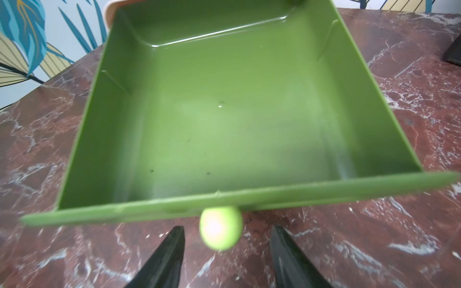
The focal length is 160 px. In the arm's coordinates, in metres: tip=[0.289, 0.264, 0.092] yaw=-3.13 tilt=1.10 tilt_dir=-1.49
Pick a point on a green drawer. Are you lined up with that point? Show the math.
Green drawer: pixel (225, 112)
Spot straight below the gripper: (227, 234)
Gap right in the image ≈ -0.003 m
Gap up in the image ≈ 0.093 m
Image right, in the arm's axes = (cos(yaw), sin(yaw)) = (cos(-3.13), sin(-3.13)) = (-1.000, -0.012)
Image up, in the arm's axes = (-sin(yaw), cos(yaw)) = (0.012, -1.000)
Move = gap right × image right + gap up × image up = -0.003 × (-1.000, -0.012) + 0.093 × (0.012, -1.000) = (0.004, -0.093) m
Goal = tip + move = (0.289, 0.264) + (0.004, -0.093) = (0.293, 0.171) m
Length of the move = √(0.004² + (-0.093)²) = 0.093 m
Lined up (within 0.02 m)? 0.093 ≥ 0.02, so no
